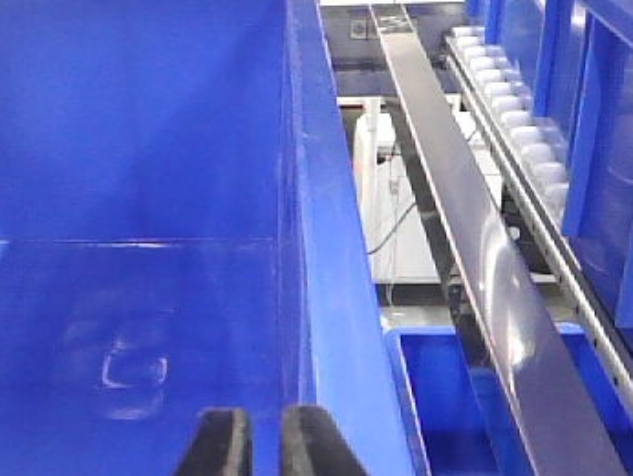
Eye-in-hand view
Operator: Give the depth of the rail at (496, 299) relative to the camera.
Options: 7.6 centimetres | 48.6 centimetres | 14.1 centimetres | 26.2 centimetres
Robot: 48.6 centimetres
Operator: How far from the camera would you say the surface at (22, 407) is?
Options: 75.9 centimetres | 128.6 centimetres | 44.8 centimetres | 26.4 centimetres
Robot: 44.8 centimetres
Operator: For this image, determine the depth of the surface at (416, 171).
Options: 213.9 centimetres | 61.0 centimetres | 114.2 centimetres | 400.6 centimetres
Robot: 61.0 centimetres
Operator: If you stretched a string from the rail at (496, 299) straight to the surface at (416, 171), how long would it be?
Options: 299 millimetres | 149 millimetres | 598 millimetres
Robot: 149 millimetres
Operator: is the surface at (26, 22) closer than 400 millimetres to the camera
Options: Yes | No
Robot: No
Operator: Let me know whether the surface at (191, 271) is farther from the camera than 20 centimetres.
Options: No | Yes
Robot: Yes
